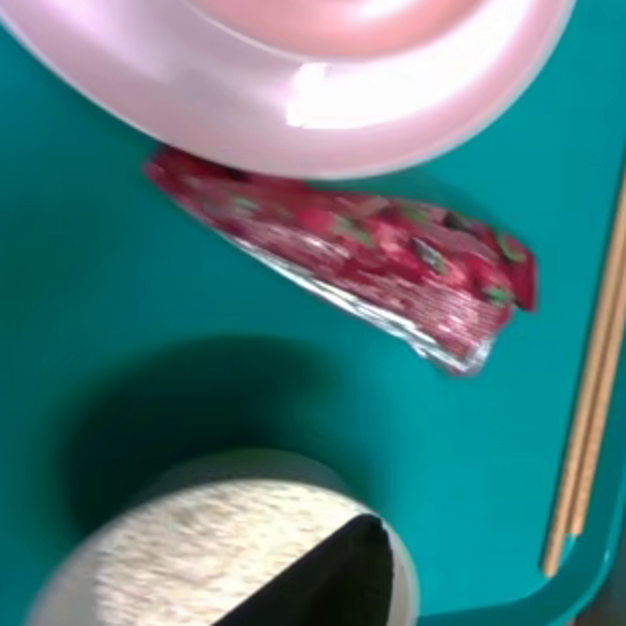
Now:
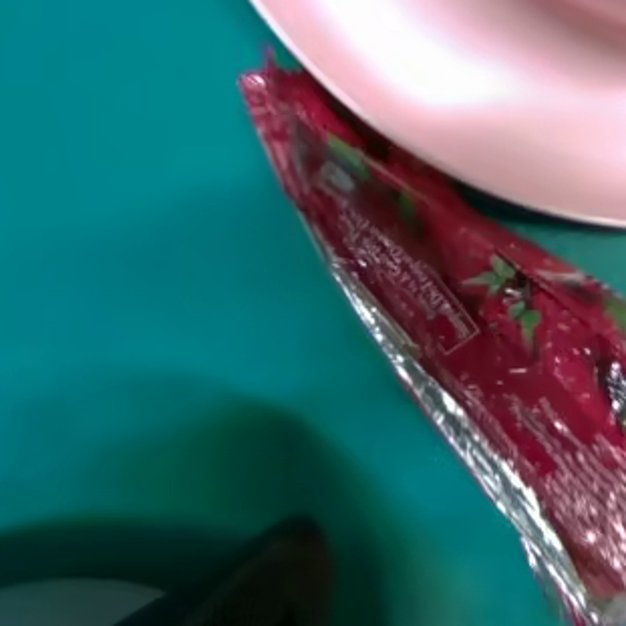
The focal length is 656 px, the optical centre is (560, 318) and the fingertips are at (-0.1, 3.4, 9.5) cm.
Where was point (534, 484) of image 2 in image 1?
[405, 315]
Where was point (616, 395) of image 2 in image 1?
[428, 257]
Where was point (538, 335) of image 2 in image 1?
[374, 243]
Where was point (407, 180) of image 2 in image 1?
[273, 192]
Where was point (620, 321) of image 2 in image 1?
[414, 218]
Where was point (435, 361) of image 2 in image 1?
[327, 276]
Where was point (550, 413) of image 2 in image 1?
[398, 279]
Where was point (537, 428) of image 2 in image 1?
[395, 289]
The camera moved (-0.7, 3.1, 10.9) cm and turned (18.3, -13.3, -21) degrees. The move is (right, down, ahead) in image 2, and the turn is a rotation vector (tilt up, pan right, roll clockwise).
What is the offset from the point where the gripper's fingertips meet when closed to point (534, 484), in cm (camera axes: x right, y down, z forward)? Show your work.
In image 1: (405, 315)
Lens distortion: small, but the parallax is too slight for a reliable depth
Depth by eye ≈ 12.3 cm
Right of the camera = (x - centre x) × depth / focal length = (534 - 560) × 12.3 / 656 = -0.5 cm
Down from the camera = (y - centre y) × depth / focal length = (484 - 318) × 12.3 / 656 = 3.1 cm
From the fingertips = (right, down, depth) - fingertips = (-0.5, 3.1, 12.3) - (-0.1, 3.4, 9.5) = (-0.4, -0.3, 2.8) cm
Would closing now pinch that exact spot? no
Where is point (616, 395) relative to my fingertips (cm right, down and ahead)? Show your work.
In image 1: (428, 257)
Lens distortion: too large to triangulate
Depth by eye ≈ 12.1 cm
Right of the camera = (x - centre x) × depth / focal length = (616 - 560) × 12.1 / 656 = 1.0 cm
Down from the camera = (y - centre y) × depth / focal length = (395 - 318) × 12.1 / 656 = 1.4 cm
From the fingertips = (right, down, depth) - fingertips = (1.0, 1.4, 12.1) - (-0.1, 3.4, 9.5) = (1.1, -2.0, 2.6) cm
Would closing now pinch that exact spot? no
